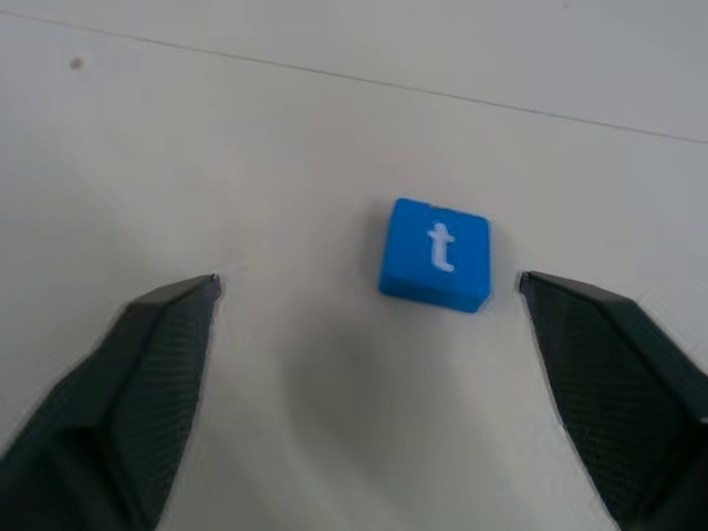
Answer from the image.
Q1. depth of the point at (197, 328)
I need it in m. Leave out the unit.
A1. 0.087

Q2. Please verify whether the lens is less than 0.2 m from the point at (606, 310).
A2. Yes.

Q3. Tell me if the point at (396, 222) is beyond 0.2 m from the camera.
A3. No.

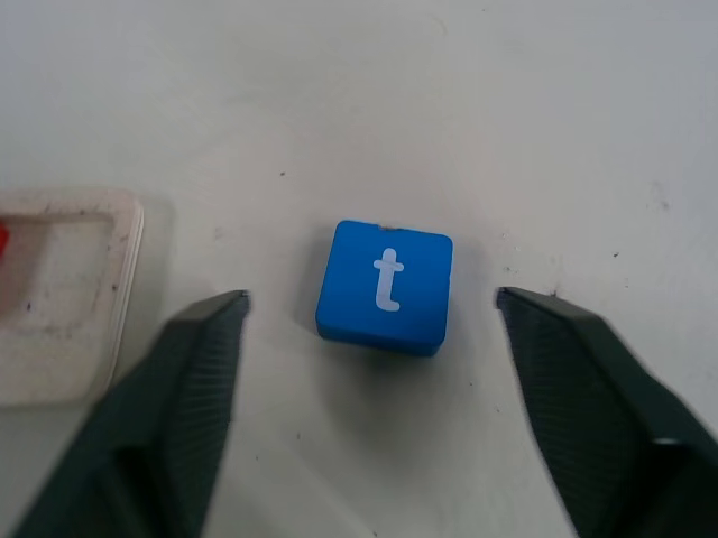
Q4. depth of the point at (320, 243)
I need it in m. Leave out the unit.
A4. 0.132

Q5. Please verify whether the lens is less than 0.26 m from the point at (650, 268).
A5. Yes.

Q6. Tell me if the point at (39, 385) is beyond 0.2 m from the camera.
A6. No.

